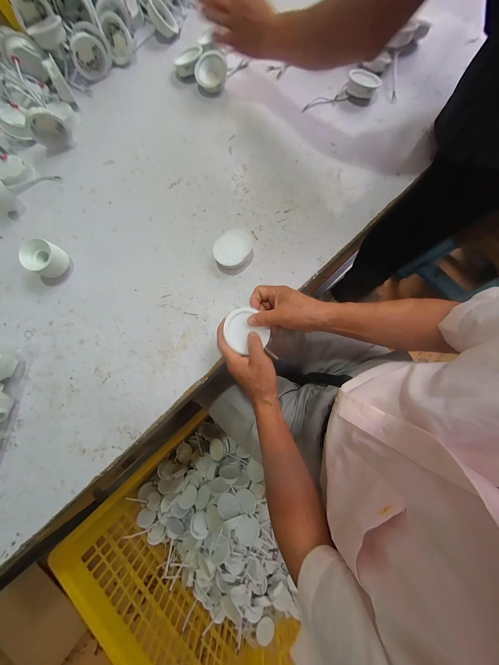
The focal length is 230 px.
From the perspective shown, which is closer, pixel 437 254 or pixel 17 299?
pixel 17 299

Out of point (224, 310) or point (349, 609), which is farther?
point (224, 310)

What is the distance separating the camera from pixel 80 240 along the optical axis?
45.2cm

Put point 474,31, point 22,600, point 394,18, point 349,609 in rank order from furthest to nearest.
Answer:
point 22,600, point 474,31, point 394,18, point 349,609

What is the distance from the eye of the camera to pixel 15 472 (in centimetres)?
37.2

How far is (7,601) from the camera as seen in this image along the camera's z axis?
2.518 ft

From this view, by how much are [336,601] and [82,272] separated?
0.585m

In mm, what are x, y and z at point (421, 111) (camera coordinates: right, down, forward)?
(373, -476, 483)

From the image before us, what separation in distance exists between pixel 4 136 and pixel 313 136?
2.102ft

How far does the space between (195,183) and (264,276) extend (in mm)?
251

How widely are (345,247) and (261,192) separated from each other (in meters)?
0.203

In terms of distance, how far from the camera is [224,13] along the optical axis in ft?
1.321

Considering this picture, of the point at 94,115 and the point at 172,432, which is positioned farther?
the point at 172,432

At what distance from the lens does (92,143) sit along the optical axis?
0.499 m

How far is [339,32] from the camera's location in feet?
1.024

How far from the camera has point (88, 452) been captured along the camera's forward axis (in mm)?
376

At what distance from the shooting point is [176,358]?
39.9cm

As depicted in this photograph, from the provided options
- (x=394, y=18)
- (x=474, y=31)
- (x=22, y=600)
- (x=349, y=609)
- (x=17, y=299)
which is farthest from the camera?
(x=22, y=600)

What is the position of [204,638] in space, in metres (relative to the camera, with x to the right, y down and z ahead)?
(-0.153, 1.059, 0.785)

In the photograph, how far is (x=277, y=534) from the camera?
0.278m

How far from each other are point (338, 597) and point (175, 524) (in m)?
0.868

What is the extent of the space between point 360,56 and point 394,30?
0.049 metres

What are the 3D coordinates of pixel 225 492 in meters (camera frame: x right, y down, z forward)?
(-0.076, 0.522, 0.739)
